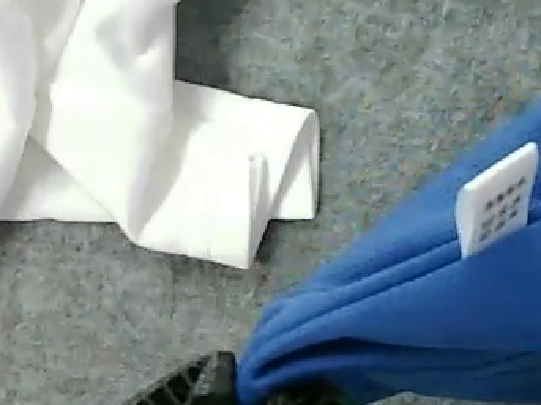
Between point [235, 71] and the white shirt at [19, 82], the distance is 0.056 meters.
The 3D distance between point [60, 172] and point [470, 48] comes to 0.112 meters.
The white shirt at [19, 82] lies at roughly 0.173 meters from the camera.
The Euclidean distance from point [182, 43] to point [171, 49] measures 0.022 meters.
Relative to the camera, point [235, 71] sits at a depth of 0.196 meters.
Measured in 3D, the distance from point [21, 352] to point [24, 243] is 0.030 meters.
